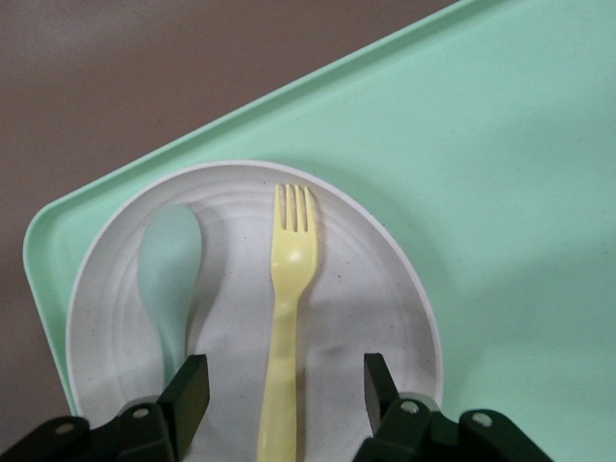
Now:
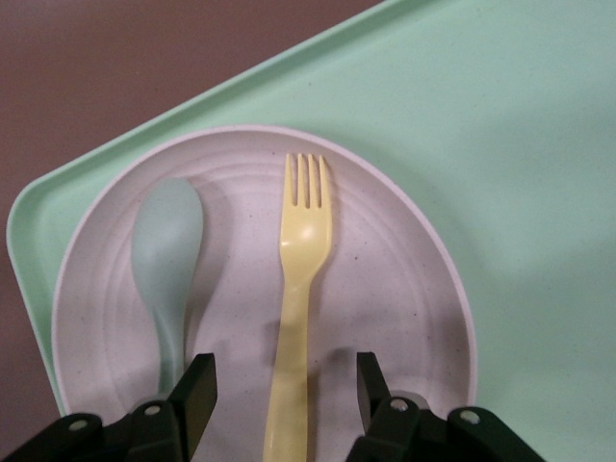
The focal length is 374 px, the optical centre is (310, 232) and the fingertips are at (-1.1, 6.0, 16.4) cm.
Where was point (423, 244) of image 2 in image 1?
[397, 267]
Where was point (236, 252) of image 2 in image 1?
[232, 270]
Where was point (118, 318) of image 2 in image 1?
[126, 329]
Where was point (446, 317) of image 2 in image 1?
[417, 329]
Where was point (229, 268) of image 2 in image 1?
[226, 284]
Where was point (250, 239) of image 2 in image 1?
[245, 258]
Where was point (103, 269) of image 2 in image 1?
[112, 285]
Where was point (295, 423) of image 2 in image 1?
[286, 425]
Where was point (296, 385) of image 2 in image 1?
[287, 389]
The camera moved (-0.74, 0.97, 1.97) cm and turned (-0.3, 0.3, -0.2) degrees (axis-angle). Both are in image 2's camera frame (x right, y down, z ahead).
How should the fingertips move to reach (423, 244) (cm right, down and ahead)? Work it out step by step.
Same point in image 1: (397, 267)
Lens distortion: small
Corrected for the turn = (397, 267) rotated by (0.3, -0.3, 0.2) degrees = (395, 265)
Shift in x = 395 − 423 = -28 px
Pixels from centre = 395 − 310 = 85 px
Depth = (focal length × move right − pixels from centre × move ahead) ÷ shift = (374 × (-0.74) − 85 × 1.97) ÷ (-28) = (-276.76 − 167.45) ÷ (-28) = -444.21 ÷ (-28) = 15.9 cm
Right of the camera = (x − centre x) × depth ÷ focal length = (423 − 310) × 15.9 ÷ 374 = 4.8 cm
Down from the camera = (y − centre y) × depth ÷ focal length = (244 − 232) × 15.9 ÷ 374 = 0.5 cm
From the fingertips = (right, down, depth) − fingertips = (4.8, 0.5, 15.9) − (-1.1, 6.0, 16.4) = (5.9, -5.5, -0.5) cm
Between the fingers? no
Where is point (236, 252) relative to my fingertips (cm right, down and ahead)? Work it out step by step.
Same point in image 1: (232, 270)
Lens distortion: small
Corrected for the turn = (232, 270) rotated by (0.3, -0.3, 0.2) degrees = (230, 268)
Shift in y = 268 − 252 = 16 px
Pixels from centre = 268 − 232 = 36 px
Depth = (focal length × move down − pixels from centre × move ahead) ÷ shift = (374 × 0.97 − 36 × 1.97) ÷ 16 = (362.78 − 70.92) ÷ 16 = 291.86 ÷ 16 = 18.2 cm
Right of the camera = (x − centre x) × depth ÷ focal length = (236 − 310) × 18.2 ÷ 374 = -3.6 cm
Down from the camera = (y − centre y) × depth ÷ focal length = (252 − 232) × 18.2 ÷ 374 = 1.0 cm
From the fingertips = (right, down, depth) − fingertips = (-3.6, 1.0, 18.2) − (-1.1, 6.0, 16.4) = (-2.5, -5.0, 1.8) cm
Between the fingers? no
